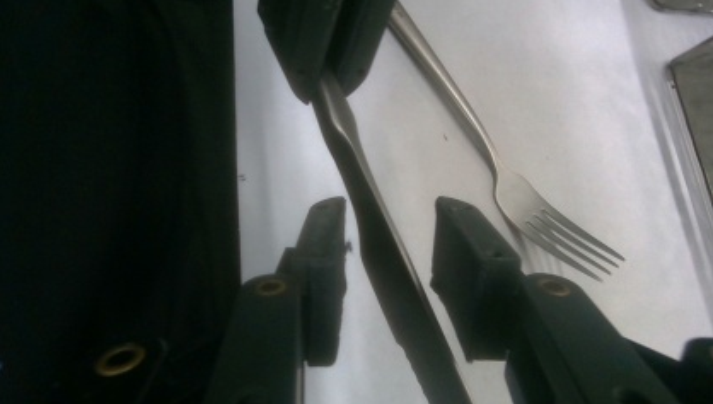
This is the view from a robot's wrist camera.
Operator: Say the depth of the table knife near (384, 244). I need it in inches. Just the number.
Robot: 3.8
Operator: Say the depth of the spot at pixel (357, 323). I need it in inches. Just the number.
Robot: 6.0
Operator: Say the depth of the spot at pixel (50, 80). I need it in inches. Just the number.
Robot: 6.1
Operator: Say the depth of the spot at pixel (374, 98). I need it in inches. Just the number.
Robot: 6.9
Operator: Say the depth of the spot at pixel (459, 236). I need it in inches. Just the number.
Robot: 3.3
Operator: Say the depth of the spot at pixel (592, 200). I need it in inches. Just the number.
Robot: 7.7
